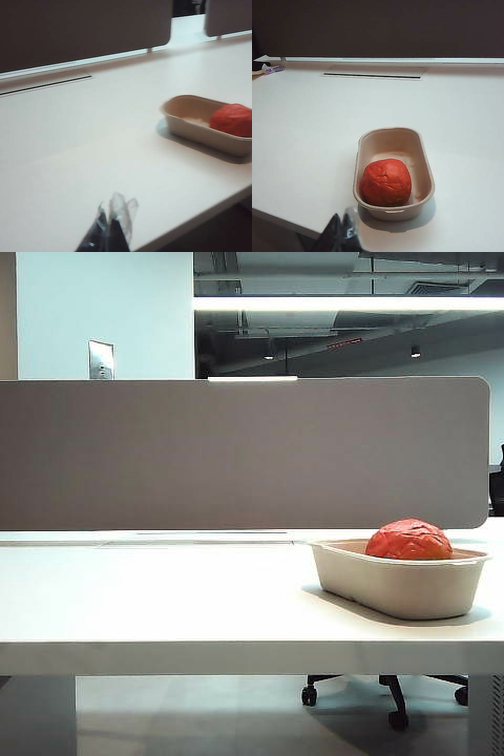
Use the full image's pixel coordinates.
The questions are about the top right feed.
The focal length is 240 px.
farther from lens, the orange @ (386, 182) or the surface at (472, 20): the surface at (472, 20)
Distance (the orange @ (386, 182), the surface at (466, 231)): 12 cm
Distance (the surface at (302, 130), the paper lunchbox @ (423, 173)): 33 cm
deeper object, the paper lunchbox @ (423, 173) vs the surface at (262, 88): the surface at (262, 88)
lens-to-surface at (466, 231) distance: 33 cm
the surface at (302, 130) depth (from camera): 58 cm
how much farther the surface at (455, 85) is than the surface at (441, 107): 10 cm
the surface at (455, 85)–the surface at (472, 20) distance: 21 cm
